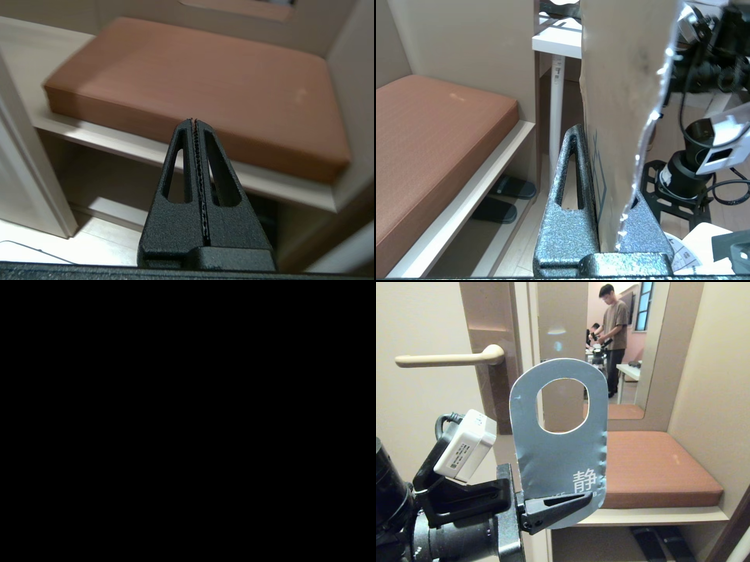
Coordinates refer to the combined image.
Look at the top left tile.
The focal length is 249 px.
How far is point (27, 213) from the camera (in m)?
0.725
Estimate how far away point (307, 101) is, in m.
0.561
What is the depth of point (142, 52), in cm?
65.5
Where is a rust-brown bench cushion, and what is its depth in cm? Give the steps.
Location: (199, 81)
Edges: (72, 56), (342, 125)
Apparent size = √((342 − 72)² + (125 − 56)²) = 279 px
True size ≈ 64.3 cm
Distance from the camera = focal length × true size ÷ apparent size = 249 × 64.3 ÷ 279 = 57.4 cm
